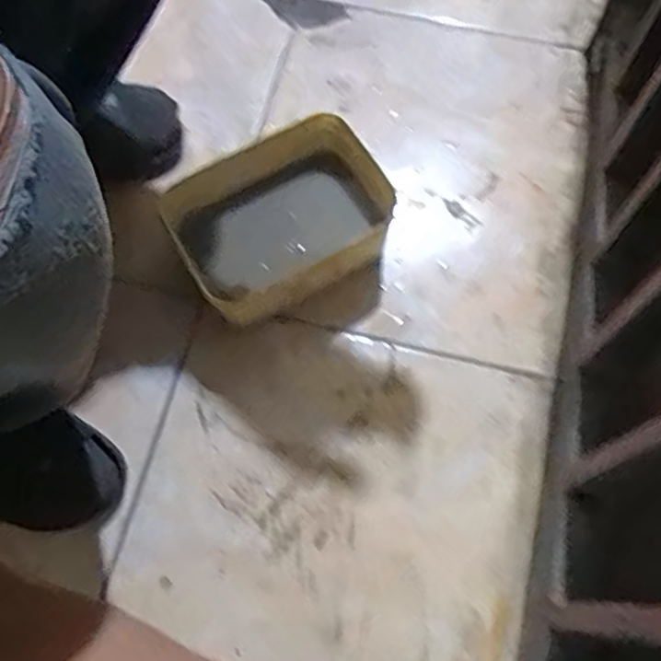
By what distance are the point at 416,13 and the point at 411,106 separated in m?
0.150

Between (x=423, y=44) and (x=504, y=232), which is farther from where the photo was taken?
(x=423, y=44)

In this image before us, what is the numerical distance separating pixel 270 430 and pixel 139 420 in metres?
0.121

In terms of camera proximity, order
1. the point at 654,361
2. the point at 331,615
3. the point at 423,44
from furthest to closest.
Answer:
the point at 423,44 → the point at 654,361 → the point at 331,615

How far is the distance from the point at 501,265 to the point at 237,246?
264mm

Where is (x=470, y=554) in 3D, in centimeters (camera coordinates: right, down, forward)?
(12.1, 19.4, 59.5)

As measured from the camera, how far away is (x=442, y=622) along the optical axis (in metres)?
0.576

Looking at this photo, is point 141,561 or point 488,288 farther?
point 488,288

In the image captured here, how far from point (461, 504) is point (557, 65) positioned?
0.509 m

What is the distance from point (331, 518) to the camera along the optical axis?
1.985 feet

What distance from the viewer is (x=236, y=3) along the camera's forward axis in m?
0.821

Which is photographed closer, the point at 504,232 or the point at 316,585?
the point at 316,585

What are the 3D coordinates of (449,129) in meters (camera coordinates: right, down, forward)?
(0.130, -0.219, 0.750)

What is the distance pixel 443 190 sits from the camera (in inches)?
28.55

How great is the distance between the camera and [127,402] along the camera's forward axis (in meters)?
0.640

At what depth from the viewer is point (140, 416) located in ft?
2.083

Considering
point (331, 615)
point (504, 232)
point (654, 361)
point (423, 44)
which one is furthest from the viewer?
point (423, 44)

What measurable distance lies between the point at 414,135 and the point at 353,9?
19.6 cm

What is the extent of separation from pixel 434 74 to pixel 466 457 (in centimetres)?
43.6

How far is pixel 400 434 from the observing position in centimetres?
63.1

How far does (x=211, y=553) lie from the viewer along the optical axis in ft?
1.955

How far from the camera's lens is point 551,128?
74.9 cm

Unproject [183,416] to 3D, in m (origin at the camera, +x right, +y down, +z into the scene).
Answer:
(-0.136, 0.080, 0.638)
